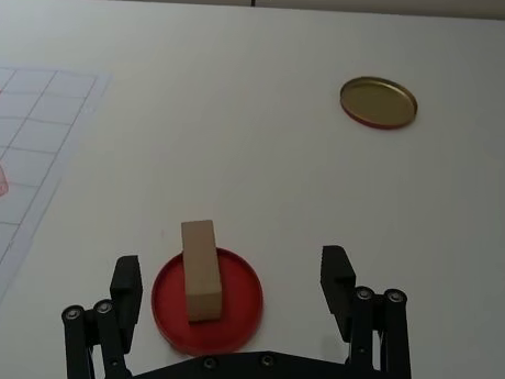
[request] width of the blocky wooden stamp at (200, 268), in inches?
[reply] About 0.7 inches across.
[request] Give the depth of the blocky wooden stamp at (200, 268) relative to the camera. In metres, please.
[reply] Estimated at 0.227 metres.
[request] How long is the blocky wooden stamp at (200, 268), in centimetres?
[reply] I'd guess 5.4 centimetres.
